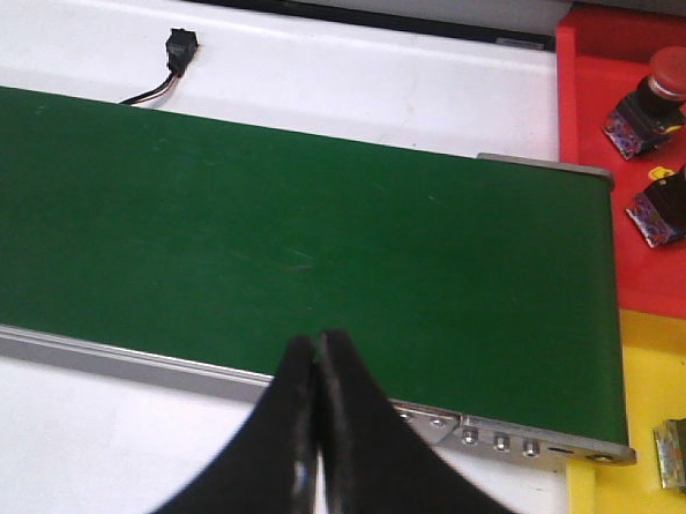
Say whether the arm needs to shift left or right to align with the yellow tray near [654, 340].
right
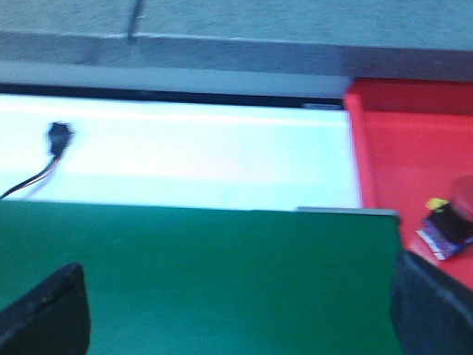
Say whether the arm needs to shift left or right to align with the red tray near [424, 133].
right
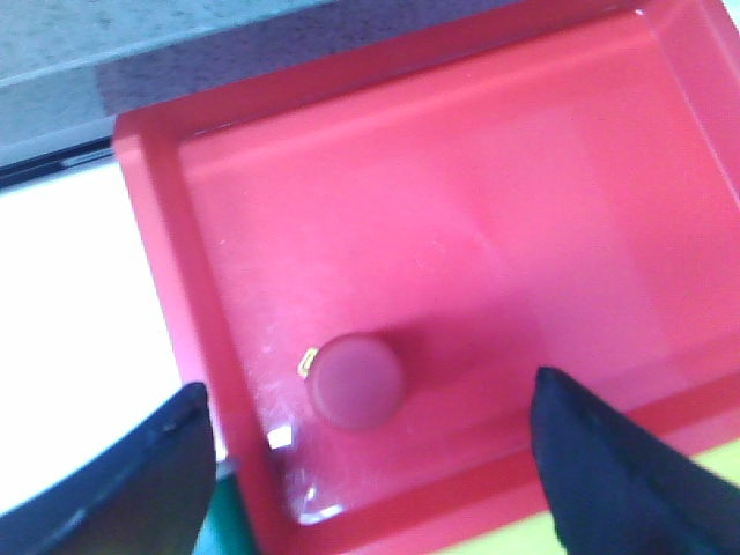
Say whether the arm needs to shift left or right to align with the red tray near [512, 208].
right
